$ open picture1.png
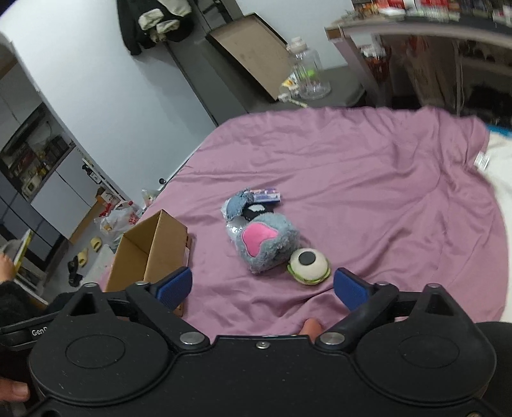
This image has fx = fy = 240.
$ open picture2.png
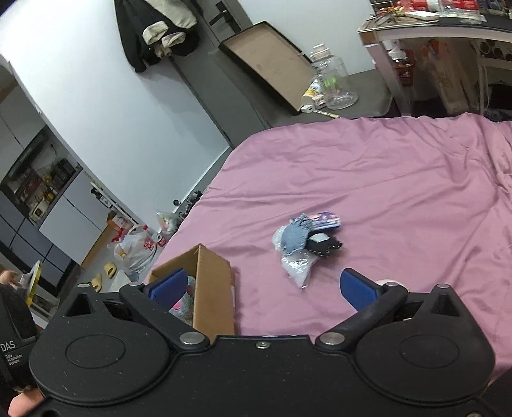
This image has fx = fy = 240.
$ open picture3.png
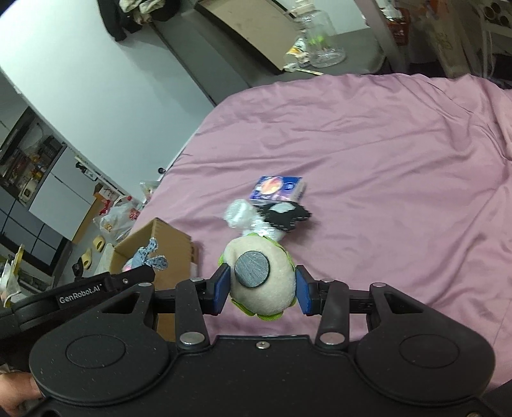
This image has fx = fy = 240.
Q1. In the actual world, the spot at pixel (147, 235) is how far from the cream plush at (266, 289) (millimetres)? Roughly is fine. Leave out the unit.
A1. 302

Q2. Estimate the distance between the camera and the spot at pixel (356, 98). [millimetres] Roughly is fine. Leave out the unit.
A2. 377

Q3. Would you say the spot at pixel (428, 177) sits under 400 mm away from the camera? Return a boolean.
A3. True

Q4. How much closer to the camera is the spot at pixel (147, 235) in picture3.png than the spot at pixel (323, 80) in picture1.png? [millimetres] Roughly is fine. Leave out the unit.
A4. 337

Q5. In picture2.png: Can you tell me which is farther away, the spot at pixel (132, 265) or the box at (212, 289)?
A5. spot at pixel (132, 265)

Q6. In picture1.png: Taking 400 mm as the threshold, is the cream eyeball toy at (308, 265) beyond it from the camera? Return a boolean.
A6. False

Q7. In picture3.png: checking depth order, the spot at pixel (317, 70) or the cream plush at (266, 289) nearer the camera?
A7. cream plush at (266, 289)

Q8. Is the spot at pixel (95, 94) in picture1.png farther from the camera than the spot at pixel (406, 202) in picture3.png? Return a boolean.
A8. True

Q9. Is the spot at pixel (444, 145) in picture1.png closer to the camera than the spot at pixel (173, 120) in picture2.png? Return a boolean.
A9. True

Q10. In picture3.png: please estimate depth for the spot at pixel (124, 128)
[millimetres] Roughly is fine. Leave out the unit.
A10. 1195

